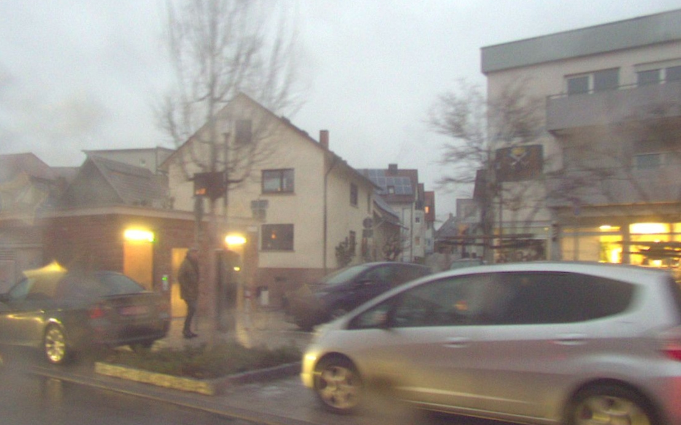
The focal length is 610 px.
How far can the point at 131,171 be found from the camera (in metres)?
46.7

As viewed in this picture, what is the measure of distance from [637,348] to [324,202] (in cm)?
2486

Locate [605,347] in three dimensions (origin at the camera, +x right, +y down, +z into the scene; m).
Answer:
(2.00, 1.01, 4.85)

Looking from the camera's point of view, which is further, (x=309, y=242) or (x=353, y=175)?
(x=353, y=175)

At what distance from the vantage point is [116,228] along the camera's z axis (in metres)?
15.1

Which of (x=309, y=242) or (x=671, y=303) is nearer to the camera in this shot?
(x=671, y=303)

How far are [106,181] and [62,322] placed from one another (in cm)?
3511

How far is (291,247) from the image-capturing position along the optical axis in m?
29.6

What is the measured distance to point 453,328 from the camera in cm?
549

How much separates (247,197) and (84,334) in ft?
72.4

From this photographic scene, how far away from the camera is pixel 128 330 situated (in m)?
9.01

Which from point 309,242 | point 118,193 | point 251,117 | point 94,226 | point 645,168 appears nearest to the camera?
point 251,117

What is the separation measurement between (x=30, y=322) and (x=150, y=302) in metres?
2.03

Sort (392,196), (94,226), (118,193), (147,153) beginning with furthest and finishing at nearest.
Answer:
1. (392,196)
2. (147,153)
3. (118,193)
4. (94,226)

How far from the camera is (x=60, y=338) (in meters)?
8.93

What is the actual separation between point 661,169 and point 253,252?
14042mm

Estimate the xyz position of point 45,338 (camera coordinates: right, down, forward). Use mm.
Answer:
(-4633, 1908, 9128)

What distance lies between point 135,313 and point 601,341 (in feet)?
22.0

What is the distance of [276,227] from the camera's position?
2999 centimetres

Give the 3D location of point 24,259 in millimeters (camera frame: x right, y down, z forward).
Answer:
(-9400, 1341, 17389)

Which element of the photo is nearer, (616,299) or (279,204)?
(616,299)

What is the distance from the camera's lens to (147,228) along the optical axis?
15978 millimetres

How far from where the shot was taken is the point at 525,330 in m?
5.21
